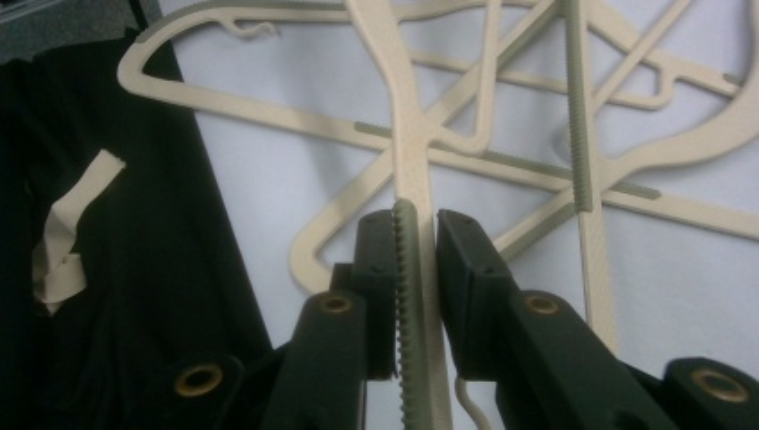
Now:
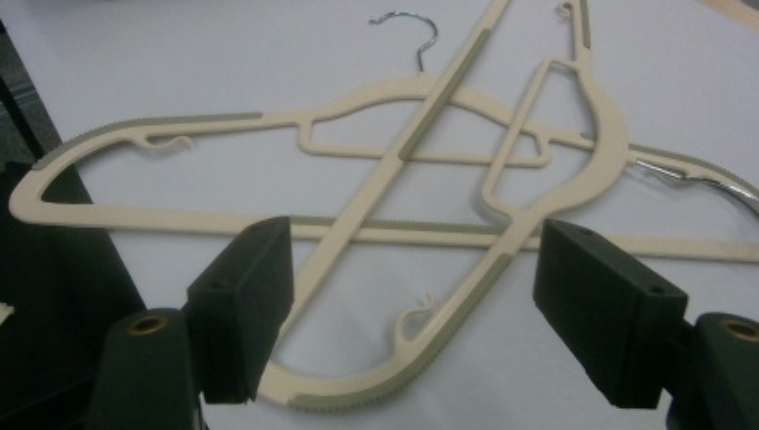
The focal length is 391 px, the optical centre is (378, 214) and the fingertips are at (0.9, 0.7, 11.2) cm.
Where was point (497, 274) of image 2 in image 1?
[557, 223]
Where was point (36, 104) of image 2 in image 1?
out of view
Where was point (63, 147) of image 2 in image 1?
[162, 22]
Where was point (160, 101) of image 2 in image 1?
out of view
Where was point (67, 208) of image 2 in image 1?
[162, 84]
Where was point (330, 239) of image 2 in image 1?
[393, 155]
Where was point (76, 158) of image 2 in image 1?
[172, 34]
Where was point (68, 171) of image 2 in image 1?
[165, 46]
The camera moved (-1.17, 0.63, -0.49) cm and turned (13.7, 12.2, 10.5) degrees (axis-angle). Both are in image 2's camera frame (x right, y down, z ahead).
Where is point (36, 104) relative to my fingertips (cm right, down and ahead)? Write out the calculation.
Match in image 1: out of view, so can't triangulate
Depth ≈ 23.4 cm
Right of the camera ≈ -20.7 cm
Down from the camera ≈ -6.7 cm
From the fingertips = (right, down, depth) - fingertips = (-20.7, -6.7, 23.4) - (0.9, 0.7, 11.2) = (-21.6, -7.4, 12.2) cm
Between the fingers? no
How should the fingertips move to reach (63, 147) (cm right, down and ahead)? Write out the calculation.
Match in image 1: (162, 22)
Lens distortion: small
With the camera's turn undone = (162, 22) rotated by (-13.7, -12.2, -10.5) degrees = (33, 159)
Shift in x = 33 - 63 = -30 px
Pixels from centre = 33 - 378 = -345 px
Depth = (focal length * move right - pixels from centre * move ahead) / shift = (391 * (-1.17) - (-345) * (-0.49)) / (-30) = (-457.47 - 169.05) / (-30) = -626.52 / (-30) = 20.9 cm
Right of the camera ≈ -17.1 cm
Down from the camera ≈ -3.6 cm
From the fingertips = (right, down, depth) - fingertips = (-17.1, -3.6, 20.9) - (0.9, 0.7, 11.2) = (-18.0, -4.3, 9.7) cm
Between the fingers? no
